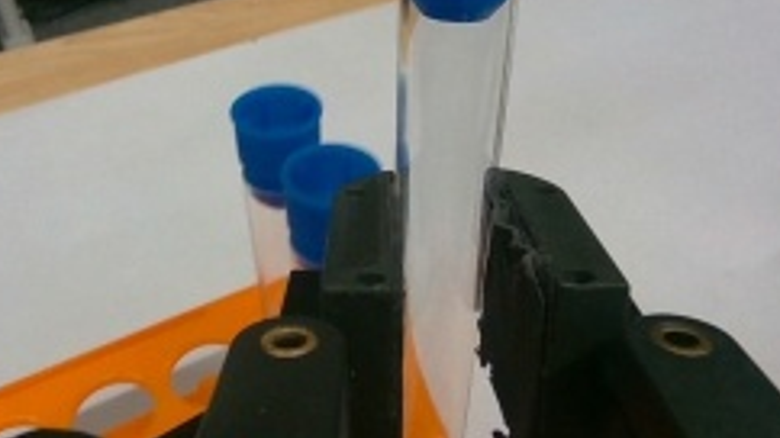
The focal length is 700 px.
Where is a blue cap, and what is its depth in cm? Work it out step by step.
Location: (323, 169)
Edges: (290, 234), (344, 146)
Apparent size = √((344 − 290)² + (234 − 146)²) = 103 px
Actual size ≈ 1.7 cm
Distance from the camera = focal length × actual size ÷ apparent size = 700 × 1.7 ÷ 103 = 11.6 cm
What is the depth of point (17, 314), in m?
0.236
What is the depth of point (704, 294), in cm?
24.8
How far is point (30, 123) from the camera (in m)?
0.316
